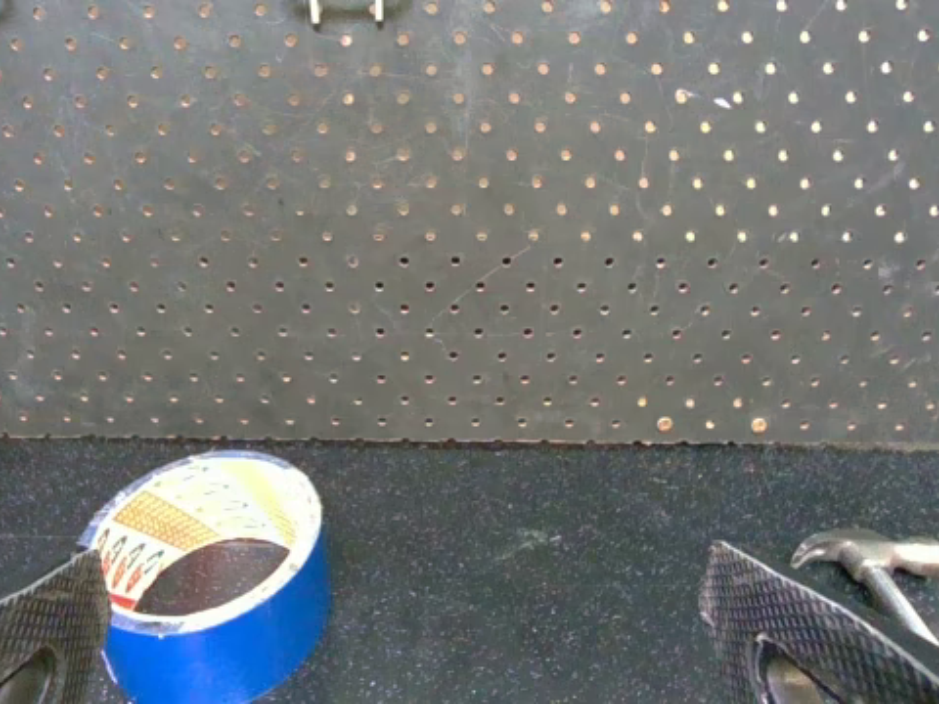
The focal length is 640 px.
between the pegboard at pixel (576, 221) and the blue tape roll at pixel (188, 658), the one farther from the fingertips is the pegboard.
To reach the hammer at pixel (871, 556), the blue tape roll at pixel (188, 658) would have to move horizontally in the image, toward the right.
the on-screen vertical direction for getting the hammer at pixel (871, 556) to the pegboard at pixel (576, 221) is up
